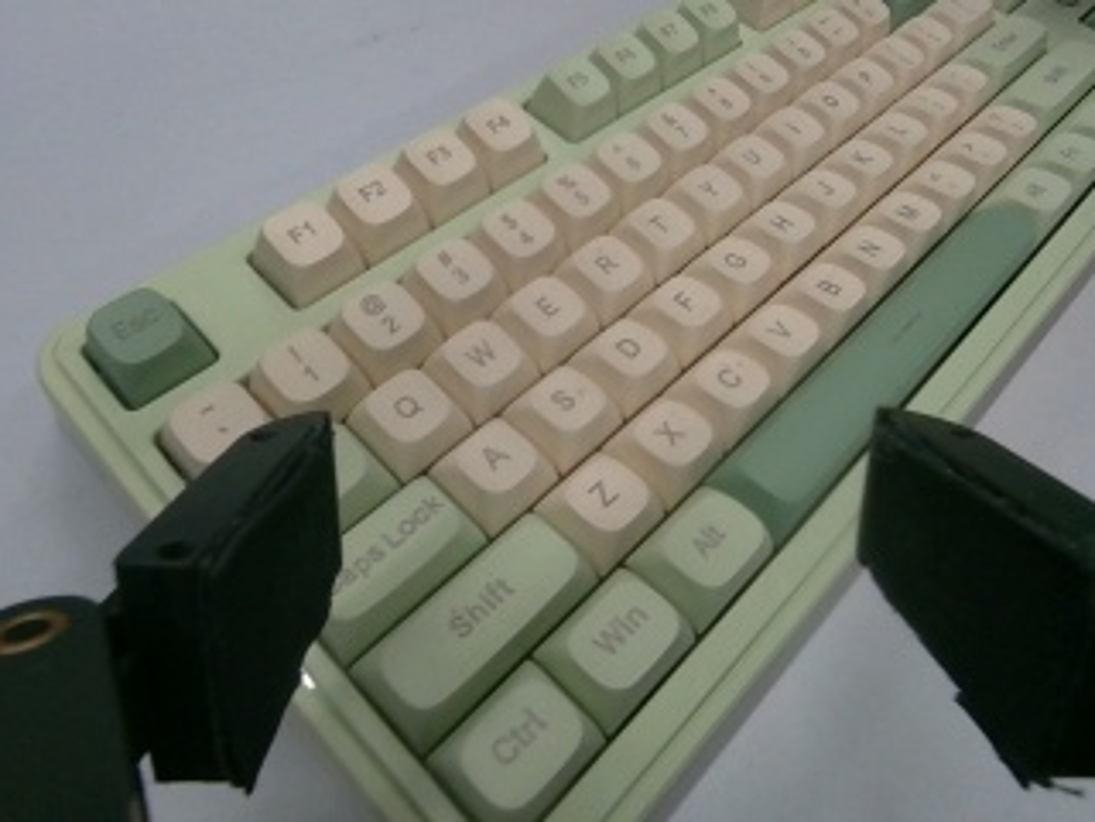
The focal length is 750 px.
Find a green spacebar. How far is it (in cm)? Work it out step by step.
Pixel: (778, 474)
Opposite edges: (854, 335), (912, 388)
Size in the image = √((912 − 854)² + (388 − 335)²) = 79 px
Physical size ≈ 1.6 cm
Depth = focal length × physical size / size in the image = 750 × 1.6 / 79 = 15.2 cm
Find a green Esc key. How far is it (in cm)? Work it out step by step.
Pixel: (148, 351)
Opposite edges: (101, 372), (184, 316)
Size in the image = √((184 − 101)² + (372 − 316)²) = 100 px
Physical size ≈ 1.8 cm
Depth = focal length × physical size / size in the image = 750 × 1.8 / 100 = 13.5 cm
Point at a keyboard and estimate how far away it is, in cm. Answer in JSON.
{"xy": [751, 234], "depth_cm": 17.7}
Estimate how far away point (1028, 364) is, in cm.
19.6
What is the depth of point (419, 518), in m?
0.130
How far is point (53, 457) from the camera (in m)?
0.167
